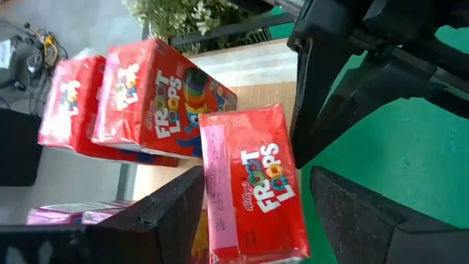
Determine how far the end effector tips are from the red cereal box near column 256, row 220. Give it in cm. 2.0
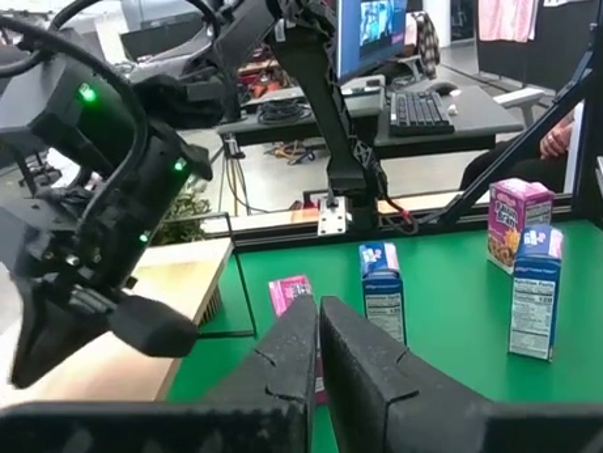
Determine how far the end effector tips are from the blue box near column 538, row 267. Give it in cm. 38.1
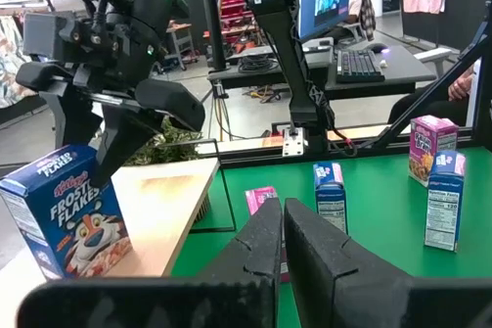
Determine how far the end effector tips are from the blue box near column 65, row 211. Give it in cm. 22.7
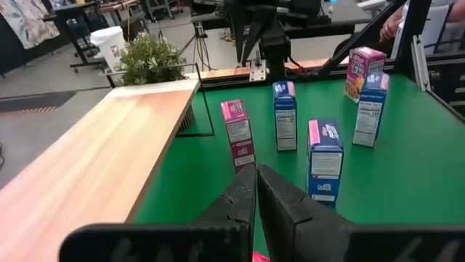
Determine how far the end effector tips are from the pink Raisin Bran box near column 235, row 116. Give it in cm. 29.1
